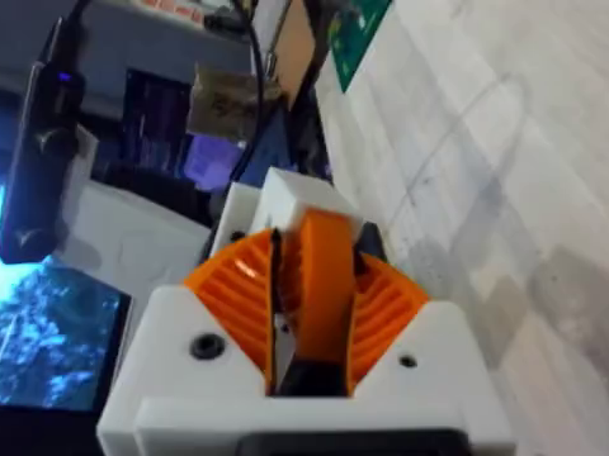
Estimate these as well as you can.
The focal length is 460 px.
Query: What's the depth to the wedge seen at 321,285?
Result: around 17 cm
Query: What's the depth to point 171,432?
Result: around 10 cm
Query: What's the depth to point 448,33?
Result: around 45 cm
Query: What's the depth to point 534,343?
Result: around 28 cm
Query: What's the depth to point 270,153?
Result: around 89 cm
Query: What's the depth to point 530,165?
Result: around 31 cm
